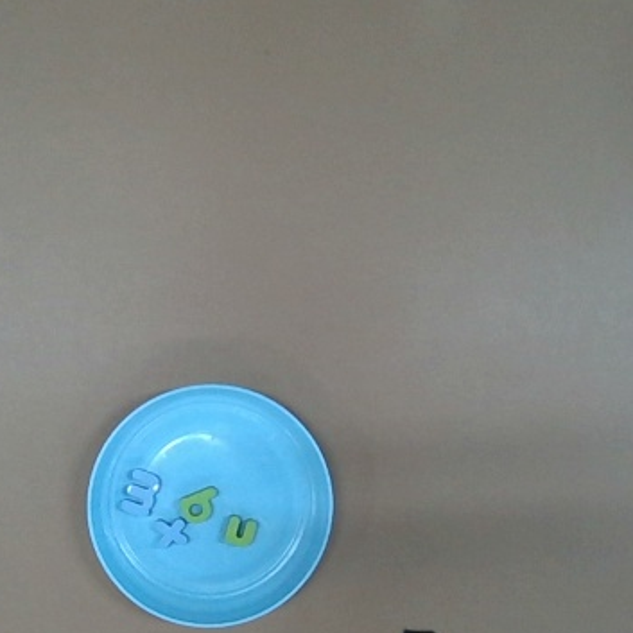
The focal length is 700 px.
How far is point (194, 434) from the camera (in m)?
0.583
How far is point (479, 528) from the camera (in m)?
0.609
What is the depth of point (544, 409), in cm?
60.9
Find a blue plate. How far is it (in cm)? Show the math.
Pixel: (210, 488)
Edges: (88, 506), (332, 506)
Span in the image = 332 − 88 = 244 px
Actual span ≈ 20.0 cm
Distance from the camera = focal length × actual span ÷ span in the image = 700 × 20.0 ÷ 244 = 57.4 cm
